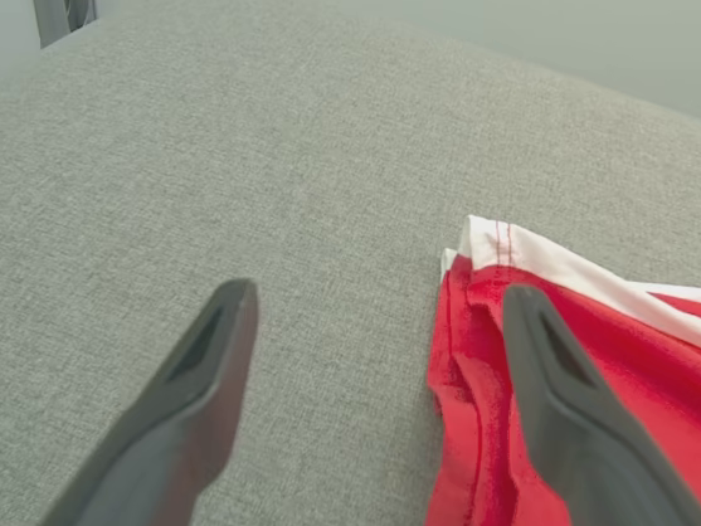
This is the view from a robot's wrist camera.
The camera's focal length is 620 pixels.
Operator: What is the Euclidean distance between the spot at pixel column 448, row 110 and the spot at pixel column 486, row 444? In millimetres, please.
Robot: 228 mm
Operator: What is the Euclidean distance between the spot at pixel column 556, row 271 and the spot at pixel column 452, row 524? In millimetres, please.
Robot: 110 mm
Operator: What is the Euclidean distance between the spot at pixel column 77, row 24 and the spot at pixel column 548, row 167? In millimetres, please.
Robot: 910 mm
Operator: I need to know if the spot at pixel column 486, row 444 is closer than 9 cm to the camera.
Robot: no
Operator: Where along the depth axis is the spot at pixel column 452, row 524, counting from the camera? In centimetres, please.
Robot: 19.0 cm
